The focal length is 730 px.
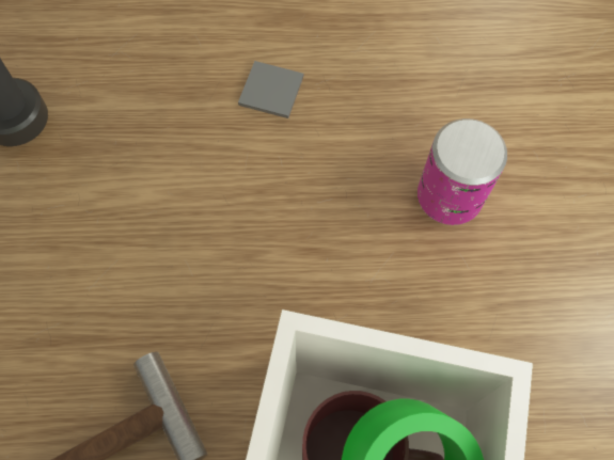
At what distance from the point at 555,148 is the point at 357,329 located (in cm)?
39.6

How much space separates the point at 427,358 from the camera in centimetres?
56.7

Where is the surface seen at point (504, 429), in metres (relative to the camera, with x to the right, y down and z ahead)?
(0.151, 0.152, 0.557)

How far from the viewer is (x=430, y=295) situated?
30.07 inches

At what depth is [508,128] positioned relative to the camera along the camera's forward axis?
0.84 m

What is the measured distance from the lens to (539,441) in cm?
70.9

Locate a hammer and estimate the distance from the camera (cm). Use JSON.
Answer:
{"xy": [99, 447], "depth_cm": 68.0}

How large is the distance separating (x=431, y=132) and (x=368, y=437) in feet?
1.32

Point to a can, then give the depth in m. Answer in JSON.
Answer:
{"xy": [461, 171], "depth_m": 0.696}

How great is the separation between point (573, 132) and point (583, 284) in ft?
0.61

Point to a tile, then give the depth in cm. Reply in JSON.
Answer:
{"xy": [271, 90], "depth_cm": 85.0}

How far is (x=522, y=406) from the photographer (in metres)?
0.55

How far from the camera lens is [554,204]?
80.5cm

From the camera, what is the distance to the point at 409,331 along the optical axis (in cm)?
74.9

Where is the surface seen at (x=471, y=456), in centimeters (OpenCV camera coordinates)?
(12.7, 17.4, 56.4)

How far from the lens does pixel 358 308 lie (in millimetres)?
758

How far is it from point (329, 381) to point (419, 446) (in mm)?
106
